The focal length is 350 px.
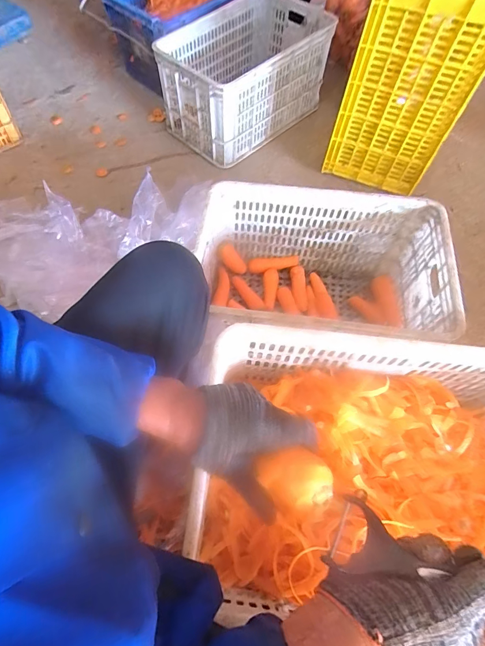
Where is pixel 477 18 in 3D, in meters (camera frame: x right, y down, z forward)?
(0.498, -0.650, 0.839)

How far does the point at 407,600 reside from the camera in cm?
25.7

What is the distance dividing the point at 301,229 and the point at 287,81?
623mm

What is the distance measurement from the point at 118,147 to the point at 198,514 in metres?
1.32

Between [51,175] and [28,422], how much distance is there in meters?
1.24

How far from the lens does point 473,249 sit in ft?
3.86

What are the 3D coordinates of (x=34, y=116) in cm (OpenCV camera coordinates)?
(-84.5, -83.3, 139.0)

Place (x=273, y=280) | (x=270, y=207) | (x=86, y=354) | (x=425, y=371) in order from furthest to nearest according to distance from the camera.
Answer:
(x=273, y=280) → (x=270, y=207) → (x=425, y=371) → (x=86, y=354)

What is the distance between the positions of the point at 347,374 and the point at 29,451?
0.57 m

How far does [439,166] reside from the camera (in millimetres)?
1318

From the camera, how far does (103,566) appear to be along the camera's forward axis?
24.9cm

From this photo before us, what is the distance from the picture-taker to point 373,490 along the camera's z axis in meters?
0.59

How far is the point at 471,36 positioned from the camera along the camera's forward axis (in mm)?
858

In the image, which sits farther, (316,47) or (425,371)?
(316,47)

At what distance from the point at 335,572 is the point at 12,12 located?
226.2 cm

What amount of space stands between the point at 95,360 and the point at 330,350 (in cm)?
42.9

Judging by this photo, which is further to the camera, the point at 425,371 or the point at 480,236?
the point at 480,236

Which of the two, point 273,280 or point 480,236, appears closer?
point 273,280

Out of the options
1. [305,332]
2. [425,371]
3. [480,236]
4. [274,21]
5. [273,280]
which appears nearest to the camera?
[305,332]

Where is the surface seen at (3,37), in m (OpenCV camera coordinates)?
(-1.062, -1.255, 1.520)

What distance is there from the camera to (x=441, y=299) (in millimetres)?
760

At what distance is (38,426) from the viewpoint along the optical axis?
10.07 inches

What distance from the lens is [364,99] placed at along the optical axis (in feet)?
3.35
